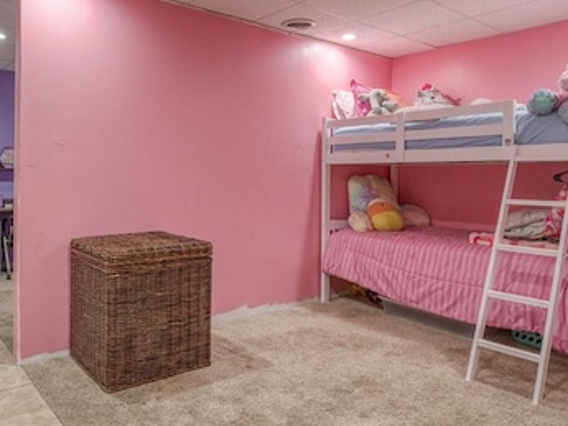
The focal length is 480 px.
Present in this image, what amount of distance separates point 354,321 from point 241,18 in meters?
2.44

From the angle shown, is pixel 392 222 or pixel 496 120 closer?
pixel 496 120

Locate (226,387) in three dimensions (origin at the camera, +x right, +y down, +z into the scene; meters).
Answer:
(-0.30, 0.88, 2.52)

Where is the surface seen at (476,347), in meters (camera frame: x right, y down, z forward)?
(1.02, 0.71, 2.71)

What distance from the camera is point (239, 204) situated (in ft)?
12.0

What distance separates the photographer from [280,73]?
3.84 metres

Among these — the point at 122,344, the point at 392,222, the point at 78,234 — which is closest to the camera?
the point at 122,344

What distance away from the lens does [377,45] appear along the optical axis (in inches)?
169

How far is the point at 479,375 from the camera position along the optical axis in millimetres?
2770

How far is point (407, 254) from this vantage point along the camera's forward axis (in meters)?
3.53

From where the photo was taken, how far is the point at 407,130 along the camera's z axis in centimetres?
351

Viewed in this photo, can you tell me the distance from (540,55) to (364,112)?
1.40 m

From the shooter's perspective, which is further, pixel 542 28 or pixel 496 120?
pixel 542 28

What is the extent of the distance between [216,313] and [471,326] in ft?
5.91

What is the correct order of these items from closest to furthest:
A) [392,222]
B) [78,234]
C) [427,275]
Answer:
1. [78,234]
2. [427,275]
3. [392,222]

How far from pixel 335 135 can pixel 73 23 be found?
2216 mm

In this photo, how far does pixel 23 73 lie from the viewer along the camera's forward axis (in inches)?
100

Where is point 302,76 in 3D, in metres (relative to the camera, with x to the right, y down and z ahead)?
(0.15, -1.18, 4.00)

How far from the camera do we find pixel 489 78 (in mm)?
4089

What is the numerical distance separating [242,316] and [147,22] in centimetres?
225

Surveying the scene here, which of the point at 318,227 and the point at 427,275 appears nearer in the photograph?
the point at 427,275

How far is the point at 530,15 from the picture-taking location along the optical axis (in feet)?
11.6

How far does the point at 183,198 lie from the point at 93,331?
1137 millimetres
